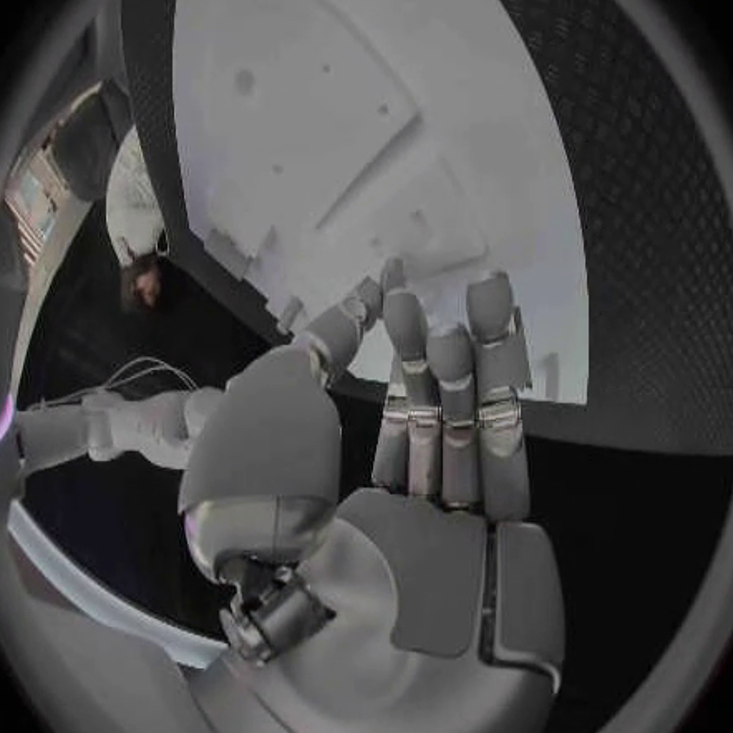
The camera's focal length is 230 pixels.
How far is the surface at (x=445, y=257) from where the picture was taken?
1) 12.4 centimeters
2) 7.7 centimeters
1
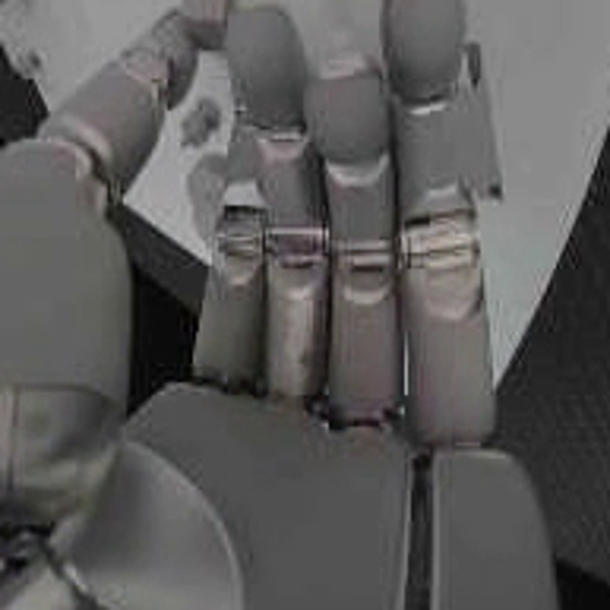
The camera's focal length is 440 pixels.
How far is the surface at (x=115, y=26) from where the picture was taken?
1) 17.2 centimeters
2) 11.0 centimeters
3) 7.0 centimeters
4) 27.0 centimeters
1
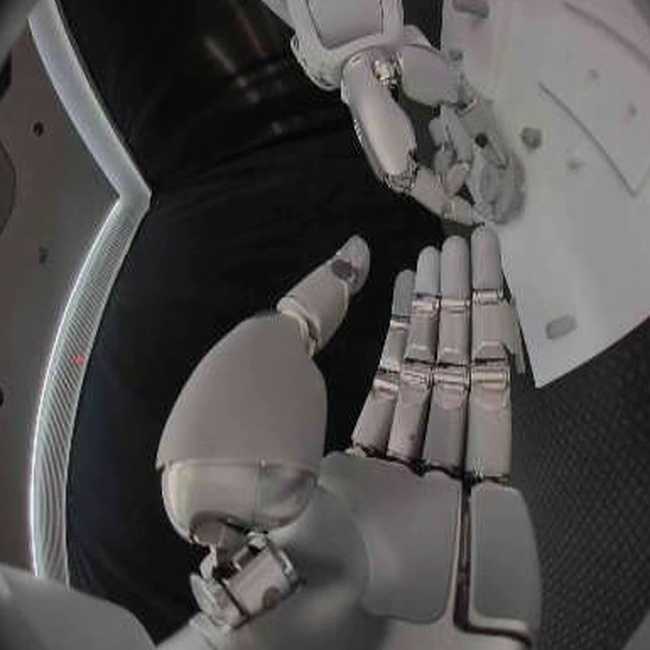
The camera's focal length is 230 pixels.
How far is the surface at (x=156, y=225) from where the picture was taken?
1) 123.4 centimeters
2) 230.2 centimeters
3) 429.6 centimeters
1
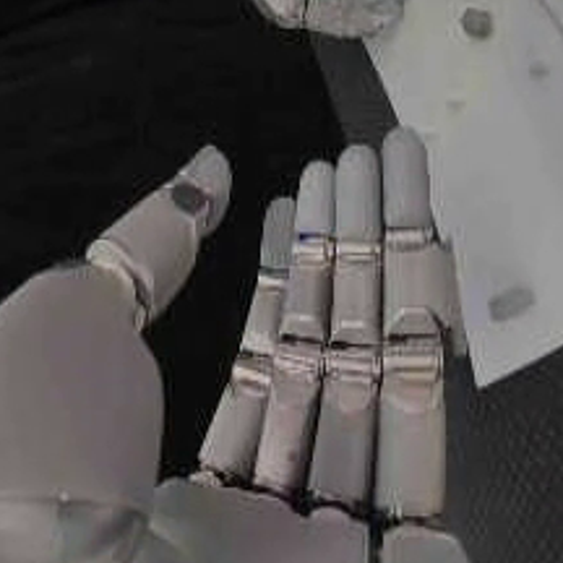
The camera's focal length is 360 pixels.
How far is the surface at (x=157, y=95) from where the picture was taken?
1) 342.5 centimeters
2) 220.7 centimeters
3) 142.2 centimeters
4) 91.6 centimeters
4
